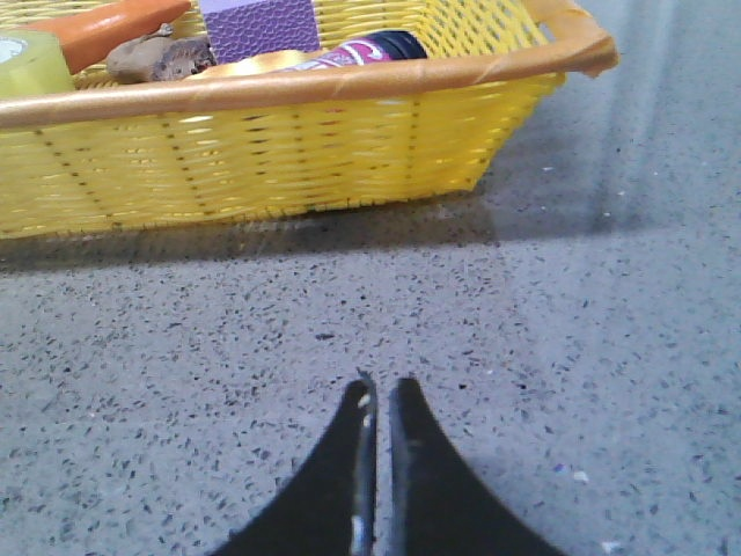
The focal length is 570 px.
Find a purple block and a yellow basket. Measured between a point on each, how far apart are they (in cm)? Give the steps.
Purple block: pixel (246, 28), depth: about 30.7 cm
Yellow basket: pixel (98, 156), depth: about 19.4 cm
Difference across the image: about 9.4 cm
Depth difference = 30.7 - 19.4 = 11.3 cm
Distance = sqrt(difference across the image^2 + depth difference^2) = sqrt(9.4^2 + 11.3^2) = 14.7 cm
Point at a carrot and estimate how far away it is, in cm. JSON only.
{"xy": [90, 34], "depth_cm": 37.1}
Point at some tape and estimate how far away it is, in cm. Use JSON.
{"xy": [31, 58], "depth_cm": 27.9}
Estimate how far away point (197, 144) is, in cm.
19.0
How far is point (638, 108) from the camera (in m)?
0.313
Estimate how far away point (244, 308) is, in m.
0.205
